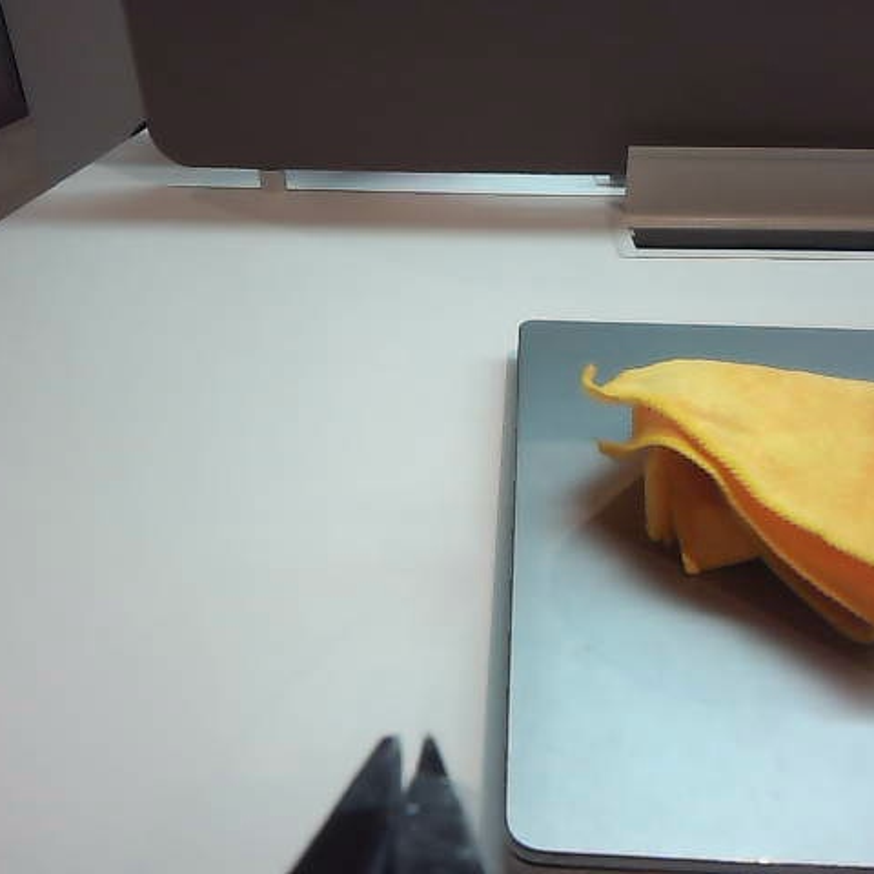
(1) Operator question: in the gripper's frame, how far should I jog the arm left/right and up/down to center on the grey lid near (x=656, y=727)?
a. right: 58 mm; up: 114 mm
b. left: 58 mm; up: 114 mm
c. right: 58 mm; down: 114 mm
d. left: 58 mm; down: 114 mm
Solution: c. right: 58 mm; down: 114 mm
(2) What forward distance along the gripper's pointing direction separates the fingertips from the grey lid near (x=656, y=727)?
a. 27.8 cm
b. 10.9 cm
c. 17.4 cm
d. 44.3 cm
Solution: b. 10.9 cm
